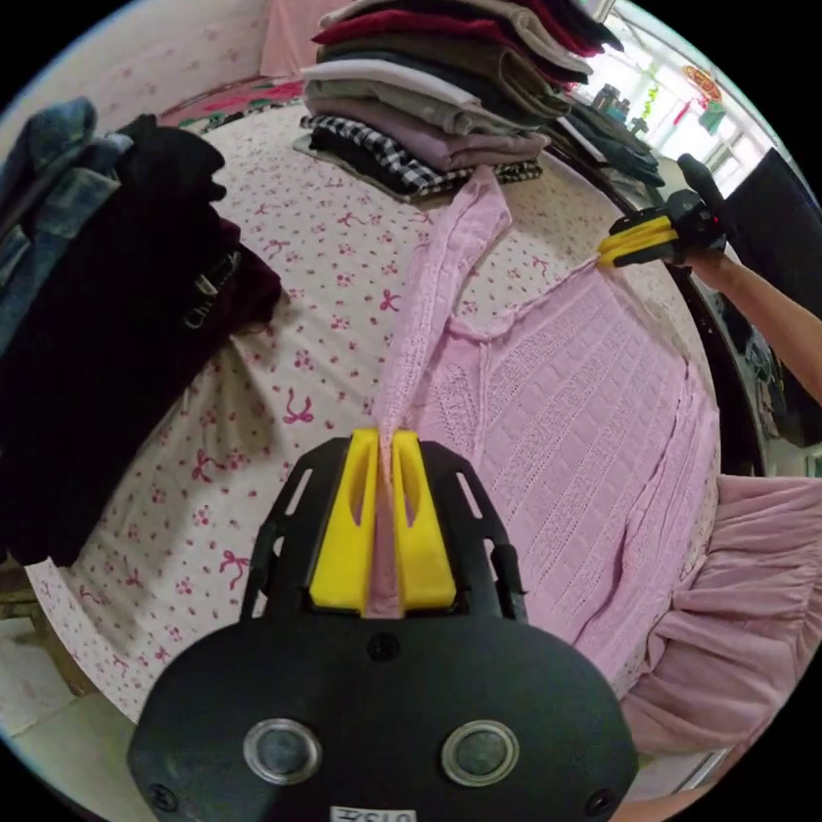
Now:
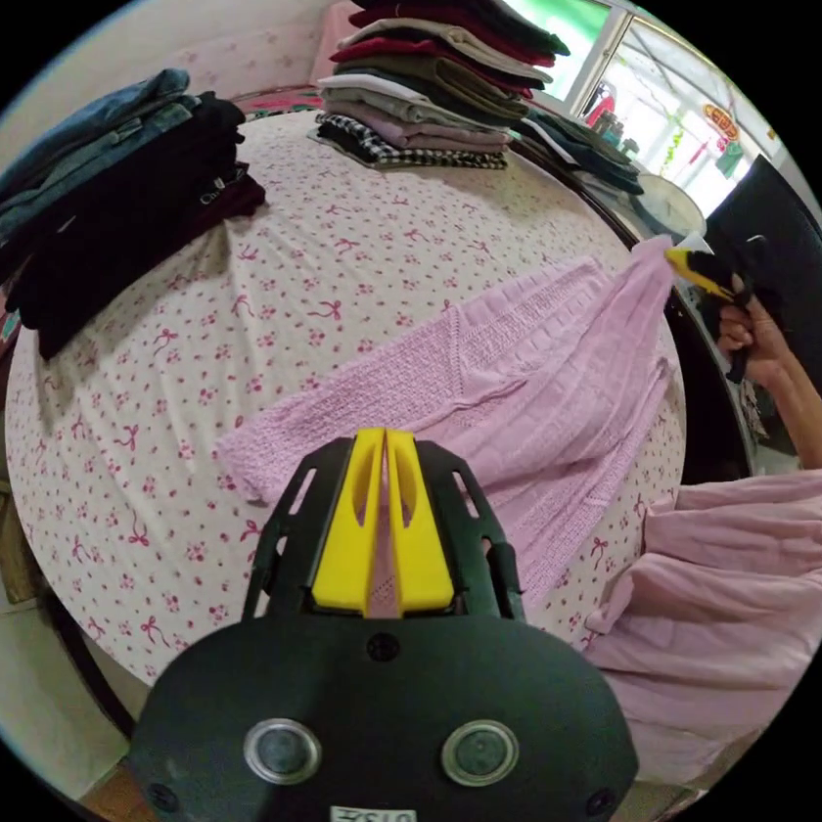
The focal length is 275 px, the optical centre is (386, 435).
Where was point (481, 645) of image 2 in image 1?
on the gripper
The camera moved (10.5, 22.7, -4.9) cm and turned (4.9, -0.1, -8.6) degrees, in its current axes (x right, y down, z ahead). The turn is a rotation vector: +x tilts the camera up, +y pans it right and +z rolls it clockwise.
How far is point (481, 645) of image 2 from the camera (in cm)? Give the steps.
Same point in image 1: it moves with the camera, so can't triangulate
Estimated depth: about 4.5 cm
